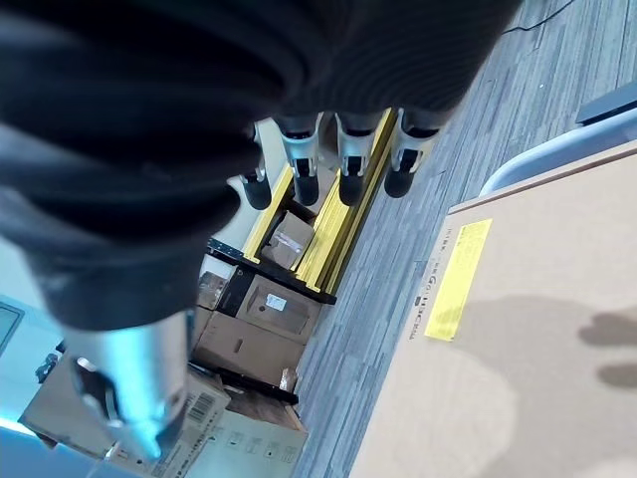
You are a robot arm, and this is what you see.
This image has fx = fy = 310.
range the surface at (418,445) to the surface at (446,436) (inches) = 1
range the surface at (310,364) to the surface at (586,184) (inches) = 51
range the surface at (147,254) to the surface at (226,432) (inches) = 51
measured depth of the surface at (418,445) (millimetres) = 223
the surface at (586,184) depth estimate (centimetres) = 20
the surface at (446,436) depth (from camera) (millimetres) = 205
